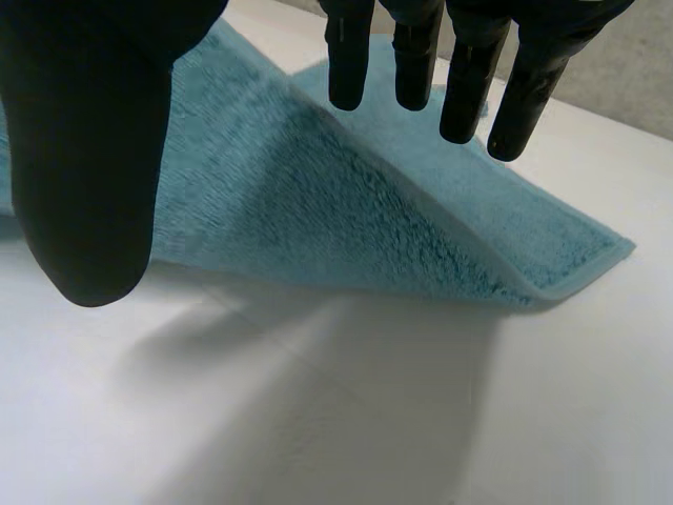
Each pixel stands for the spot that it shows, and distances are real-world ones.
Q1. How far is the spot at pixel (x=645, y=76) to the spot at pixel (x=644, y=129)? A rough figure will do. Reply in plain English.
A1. It comes to 0.06 metres.

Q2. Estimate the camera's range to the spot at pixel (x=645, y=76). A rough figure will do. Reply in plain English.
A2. It's roughly 0.48 metres from the lens.

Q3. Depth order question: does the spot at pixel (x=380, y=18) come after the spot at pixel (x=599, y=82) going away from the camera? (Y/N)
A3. Y.

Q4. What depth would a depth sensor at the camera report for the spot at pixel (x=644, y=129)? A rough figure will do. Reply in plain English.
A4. 0.50 metres from the camera.

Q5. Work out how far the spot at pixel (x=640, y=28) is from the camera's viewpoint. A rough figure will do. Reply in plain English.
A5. It's roughly 0.47 metres from the lens.

